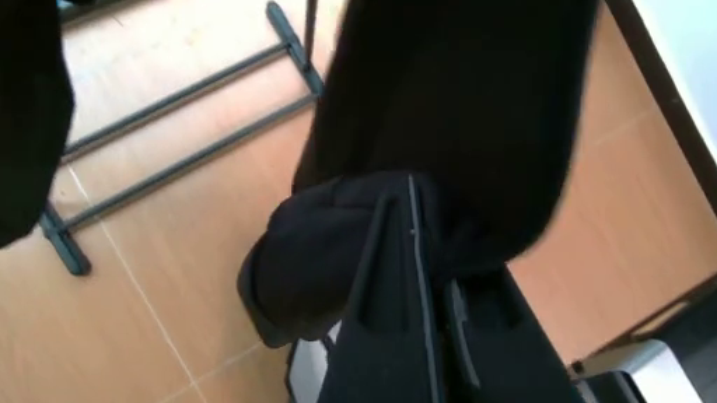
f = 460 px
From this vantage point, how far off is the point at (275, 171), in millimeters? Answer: 1240 millimeters
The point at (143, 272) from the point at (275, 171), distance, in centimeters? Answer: 41.4 centimeters
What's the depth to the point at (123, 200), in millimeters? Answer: 1192 millimeters
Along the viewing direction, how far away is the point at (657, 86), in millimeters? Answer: 1412 millimeters
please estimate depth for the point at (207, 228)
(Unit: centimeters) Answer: 120.7 centimeters
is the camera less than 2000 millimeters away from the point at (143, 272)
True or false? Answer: true
